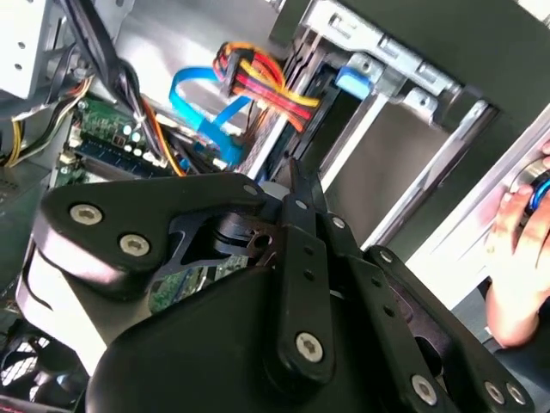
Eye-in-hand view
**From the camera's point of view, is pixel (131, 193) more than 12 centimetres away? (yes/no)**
No.

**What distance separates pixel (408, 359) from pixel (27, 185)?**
35.6 centimetres.

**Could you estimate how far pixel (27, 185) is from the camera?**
31.3 centimetres.

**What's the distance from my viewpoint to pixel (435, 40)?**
14.4 centimetres.

